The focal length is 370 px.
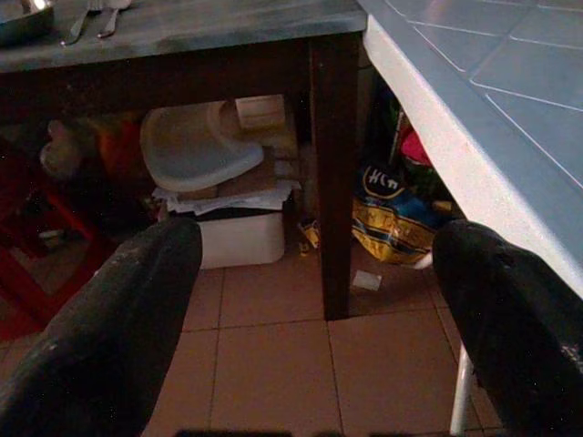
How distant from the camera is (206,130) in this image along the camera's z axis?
1.03 metres

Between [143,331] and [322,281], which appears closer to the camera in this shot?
[143,331]

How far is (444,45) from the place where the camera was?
0.31m

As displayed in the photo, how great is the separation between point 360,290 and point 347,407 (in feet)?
0.96

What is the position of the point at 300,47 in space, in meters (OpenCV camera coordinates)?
(0.011, -0.208, 0.451)

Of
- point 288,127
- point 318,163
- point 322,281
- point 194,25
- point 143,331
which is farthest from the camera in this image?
point 288,127

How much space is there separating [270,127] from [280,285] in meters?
0.43

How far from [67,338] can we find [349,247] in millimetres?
704

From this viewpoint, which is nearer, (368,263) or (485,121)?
(485,121)

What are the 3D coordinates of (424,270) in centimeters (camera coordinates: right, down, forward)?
(35.8, 14.1, 100.2)

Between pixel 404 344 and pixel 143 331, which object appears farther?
pixel 404 344

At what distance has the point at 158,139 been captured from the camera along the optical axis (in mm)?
1008

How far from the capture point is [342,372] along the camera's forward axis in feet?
2.74

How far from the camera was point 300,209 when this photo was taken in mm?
1063

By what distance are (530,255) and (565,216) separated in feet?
0.35

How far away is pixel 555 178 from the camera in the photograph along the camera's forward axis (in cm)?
17.6

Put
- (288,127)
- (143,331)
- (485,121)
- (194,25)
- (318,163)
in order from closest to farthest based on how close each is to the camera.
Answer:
(143,331) < (485,121) < (194,25) < (318,163) < (288,127)

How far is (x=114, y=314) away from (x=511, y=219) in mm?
178

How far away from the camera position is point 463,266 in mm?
86

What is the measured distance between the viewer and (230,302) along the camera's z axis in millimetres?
989

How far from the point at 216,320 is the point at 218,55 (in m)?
0.69

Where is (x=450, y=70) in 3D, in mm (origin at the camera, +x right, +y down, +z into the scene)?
(119, -111, 276)

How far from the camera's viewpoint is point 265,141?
98.1cm
